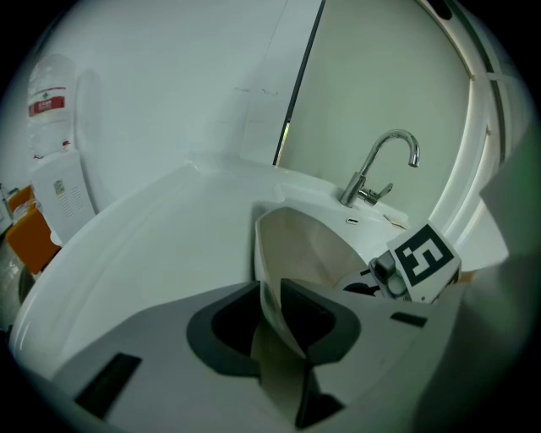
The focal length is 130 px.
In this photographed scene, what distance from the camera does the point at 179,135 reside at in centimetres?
29.3

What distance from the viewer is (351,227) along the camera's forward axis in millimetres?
355

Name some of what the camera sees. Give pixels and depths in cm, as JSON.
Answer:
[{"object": "chrome faucet", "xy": [353, 189], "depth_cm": 34.4}]

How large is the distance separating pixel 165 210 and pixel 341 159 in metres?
0.632

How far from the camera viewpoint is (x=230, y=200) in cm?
24.7

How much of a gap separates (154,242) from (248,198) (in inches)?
7.37

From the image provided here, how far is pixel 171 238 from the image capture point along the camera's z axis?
13.8 cm

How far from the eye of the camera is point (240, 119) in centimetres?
29.0

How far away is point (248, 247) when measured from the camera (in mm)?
167

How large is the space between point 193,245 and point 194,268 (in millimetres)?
33

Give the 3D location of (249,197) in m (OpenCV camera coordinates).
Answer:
(-0.046, -0.041, 0.274)

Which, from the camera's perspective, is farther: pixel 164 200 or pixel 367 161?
pixel 367 161

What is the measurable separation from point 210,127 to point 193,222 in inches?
11.39

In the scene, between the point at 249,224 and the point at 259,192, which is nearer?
the point at 249,224

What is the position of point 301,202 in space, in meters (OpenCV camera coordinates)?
(0.074, -0.034, 0.307)

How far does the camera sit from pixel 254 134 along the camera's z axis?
1.030 ft

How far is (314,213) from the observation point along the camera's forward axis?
320mm

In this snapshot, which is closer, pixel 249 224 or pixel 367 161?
pixel 249 224
